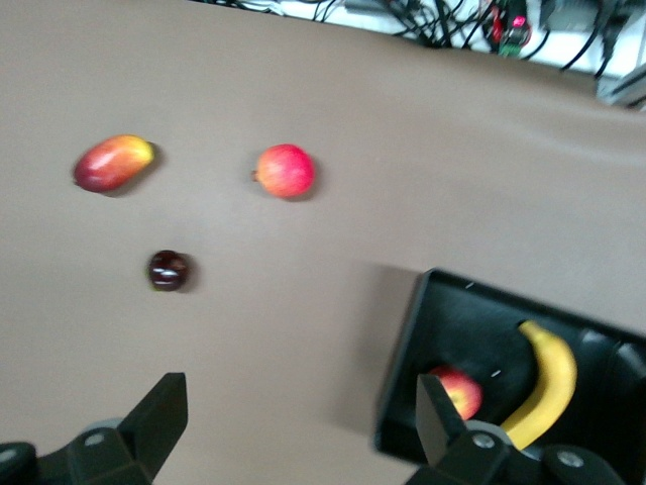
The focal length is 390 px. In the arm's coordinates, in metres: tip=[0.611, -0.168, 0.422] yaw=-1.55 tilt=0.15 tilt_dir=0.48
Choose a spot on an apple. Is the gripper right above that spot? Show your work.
Apple: at (462, 389)
Going straight down, the gripper lands at: (339, 300)
Gap right in the image: about 0.162 m
Gap up in the image: about -0.111 m
Image right, in the arm's axes = (cos(yaw), sin(yaw)) = (cos(-1.55), sin(-1.55)) = (0.021, -1.000)
Image up, in the arm's axes = (-sin(yaw), cos(yaw)) = (1.000, 0.021)
Move = gap right * image right + gap up * image up = 0.162 * (0.021, -1.000) + (-0.111) * (1.000, 0.021) = (-0.108, -0.164) m
Goal = tip + move = (0.611, -0.168) + (-0.108, -0.164) = (0.503, -0.332) m
Length of the move = sqrt((-0.108)^2 + (-0.164)^2) = 0.196 m
Lined up (within 0.02 m)? 0.196 >= 0.02, so no
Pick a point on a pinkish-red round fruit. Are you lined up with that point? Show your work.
Pinkish-red round fruit: at (286, 174)
Going straight down, the gripper lands at: (339, 300)
Gap right in the image: about -0.064 m
Gap up in the image: about 0.176 m
Image right, in the arm's axes = (cos(yaw), sin(yaw)) = (cos(-1.55), sin(-1.55)) = (0.021, -1.000)
Image up, in the arm's axes = (-sin(yaw), cos(yaw)) = (1.000, 0.021)
Move = gap right * image right + gap up * image up = -0.064 * (0.021, -1.000) + 0.176 * (1.000, 0.021) = (0.175, 0.068) m
Goal = tip + move = (0.611, -0.168) + (0.175, 0.068) = (0.786, -0.100) m
Length of the move = sqrt(0.175^2 + 0.068^2) = 0.188 m
Lined up (within 0.02 m)? 0.188 >= 0.02, so no
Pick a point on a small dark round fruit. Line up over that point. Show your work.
Small dark round fruit: at (167, 267)
Going straight down, the gripper lands at: (339, 300)
Gap right in the image: about -0.241 m
Gap up in the image: about 0.054 m
Image right, in the arm's axes = (cos(yaw), sin(yaw)) = (cos(-1.55), sin(-1.55)) = (0.021, -1.000)
Image up, in the arm's axes = (-sin(yaw), cos(yaw)) = (1.000, 0.021)
Move = gap right * image right + gap up * image up = -0.241 * (0.021, -1.000) + 0.054 * (1.000, 0.021) = (0.049, 0.242) m
Goal = tip + move = (0.611, -0.168) + (0.049, 0.242) = (0.660, 0.074) m
Length of the move = sqrt(0.049^2 + 0.242^2) = 0.247 m
Lined up already (within 0.02 m)? 0.247 >= 0.02, so no
